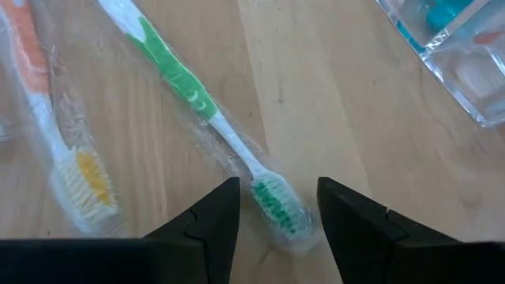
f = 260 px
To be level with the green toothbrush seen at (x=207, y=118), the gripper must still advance 0.8 inches.
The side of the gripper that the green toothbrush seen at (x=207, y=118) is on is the left.
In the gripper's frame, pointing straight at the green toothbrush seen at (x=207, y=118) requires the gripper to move up.
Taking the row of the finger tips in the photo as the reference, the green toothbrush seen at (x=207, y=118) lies above it.
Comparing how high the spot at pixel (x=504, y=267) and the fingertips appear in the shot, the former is lower.
